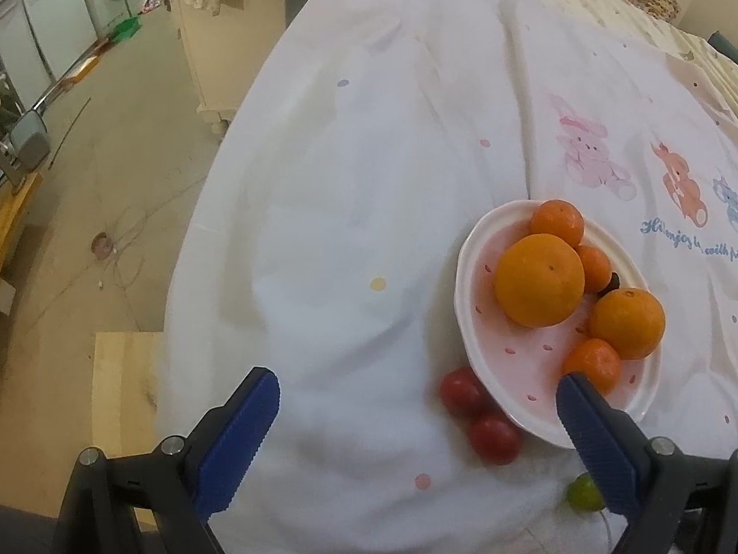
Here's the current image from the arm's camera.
Input: Can you estimate how wide the cherry tomato at (465, 397) actually is, in cm?
Output: 2.5 centimeters.
Input: Could you tell me how far apart the cherry tomato at (465, 397) and the red tomato at (493, 435) really are, in cm?
Output: 2.8 centimeters.
Input: Could you estimate how far the cherry tomato at (465, 397) is from the camera, in cm?
Output: 19.1 centimeters.
